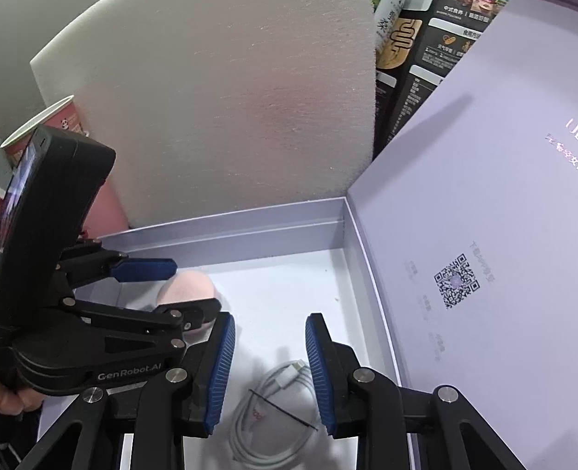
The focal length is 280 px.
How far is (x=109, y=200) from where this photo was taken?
24.9 centimetres

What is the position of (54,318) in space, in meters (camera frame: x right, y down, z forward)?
(-0.103, 0.036, 0.090)

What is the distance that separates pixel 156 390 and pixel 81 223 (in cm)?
6.4

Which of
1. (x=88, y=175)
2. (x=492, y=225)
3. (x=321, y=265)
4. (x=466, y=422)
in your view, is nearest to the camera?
(x=466, y=422)

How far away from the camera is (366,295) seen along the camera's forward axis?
16.9 centimetres

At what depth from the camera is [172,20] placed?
0.438 ft

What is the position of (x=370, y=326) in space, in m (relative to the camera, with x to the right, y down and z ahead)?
(0.051, 0.055, 0.162)

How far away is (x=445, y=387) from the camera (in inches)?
2.48

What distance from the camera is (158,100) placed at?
18.1 centimetres

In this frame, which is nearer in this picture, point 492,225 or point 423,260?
point 492,225

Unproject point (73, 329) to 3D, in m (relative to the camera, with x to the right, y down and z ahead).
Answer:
(-0.093, 0.040, 0.092)

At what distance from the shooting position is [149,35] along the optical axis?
14.3 cm

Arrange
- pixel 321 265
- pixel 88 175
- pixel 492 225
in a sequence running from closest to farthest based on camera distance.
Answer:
pixel 88 175
pixel 492 225
pixel 321 265

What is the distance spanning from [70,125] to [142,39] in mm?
103

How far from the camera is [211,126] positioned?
0.625ft

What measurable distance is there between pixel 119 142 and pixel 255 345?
213mm

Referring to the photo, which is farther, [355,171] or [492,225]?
[355,171]

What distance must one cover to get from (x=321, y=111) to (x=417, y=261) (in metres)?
0.108

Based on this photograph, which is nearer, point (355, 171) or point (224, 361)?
point (224, 361)

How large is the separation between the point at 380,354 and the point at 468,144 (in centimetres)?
12.2

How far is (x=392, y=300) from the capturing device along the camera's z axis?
136 mm

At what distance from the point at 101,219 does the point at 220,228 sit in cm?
13.6

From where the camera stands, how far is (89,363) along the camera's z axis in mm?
81
